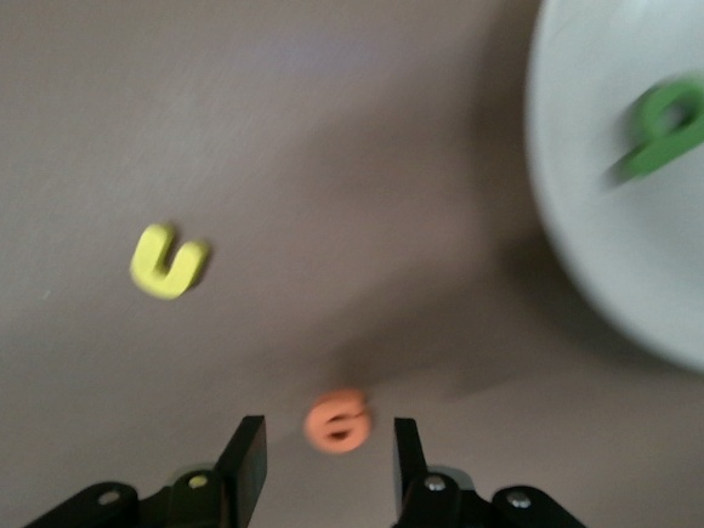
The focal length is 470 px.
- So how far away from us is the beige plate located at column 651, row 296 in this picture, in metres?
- 0.166m.
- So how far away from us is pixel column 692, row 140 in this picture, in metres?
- 0.151m.
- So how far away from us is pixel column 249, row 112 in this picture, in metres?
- 0.170m.
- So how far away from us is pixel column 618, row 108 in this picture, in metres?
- 0.158m.
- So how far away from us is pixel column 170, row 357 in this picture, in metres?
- 0.198m.
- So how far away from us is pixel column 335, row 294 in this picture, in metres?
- 0.187m.
